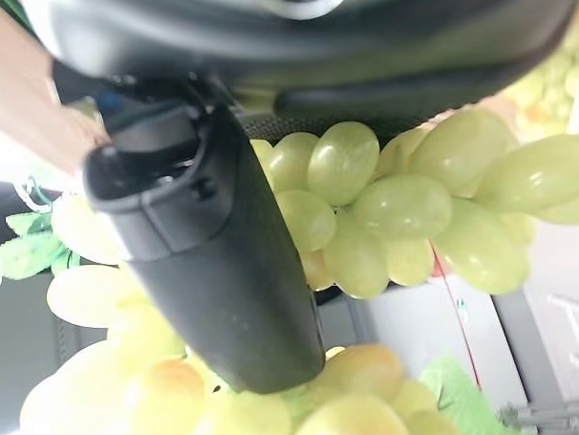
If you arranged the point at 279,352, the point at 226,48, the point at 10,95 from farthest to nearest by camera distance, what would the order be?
1. the point at 10,95
2. the point at 279,352
3. the point at 226,48

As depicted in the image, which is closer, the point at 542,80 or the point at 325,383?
the point at 325,383

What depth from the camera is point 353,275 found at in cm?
10.5

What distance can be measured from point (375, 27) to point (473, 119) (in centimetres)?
5.9

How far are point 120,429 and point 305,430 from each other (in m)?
0.053

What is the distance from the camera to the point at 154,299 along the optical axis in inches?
2.48

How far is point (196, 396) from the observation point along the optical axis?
0.084 m

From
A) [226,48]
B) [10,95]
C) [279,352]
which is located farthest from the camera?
[10,95]

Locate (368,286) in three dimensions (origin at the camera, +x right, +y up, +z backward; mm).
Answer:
(29, -26, -107)

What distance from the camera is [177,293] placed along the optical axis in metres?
0.060

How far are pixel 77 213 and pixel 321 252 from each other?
0.081 m

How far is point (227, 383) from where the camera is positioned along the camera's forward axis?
0.083 m

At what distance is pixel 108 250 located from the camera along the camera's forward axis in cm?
9.4

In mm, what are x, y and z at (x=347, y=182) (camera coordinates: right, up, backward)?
(19, 11, -93)

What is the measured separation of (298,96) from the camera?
0.064m

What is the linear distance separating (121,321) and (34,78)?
182 mm

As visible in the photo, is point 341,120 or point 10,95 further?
point 10,95

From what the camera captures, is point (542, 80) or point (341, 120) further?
point (542, 80)

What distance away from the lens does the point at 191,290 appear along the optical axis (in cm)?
6.0

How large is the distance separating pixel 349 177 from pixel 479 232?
0.046m

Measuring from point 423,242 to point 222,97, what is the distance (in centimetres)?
8.3

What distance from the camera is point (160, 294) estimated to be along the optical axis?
61 mm

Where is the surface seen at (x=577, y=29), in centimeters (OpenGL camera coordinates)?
(21.1, 13.8, -20.6)
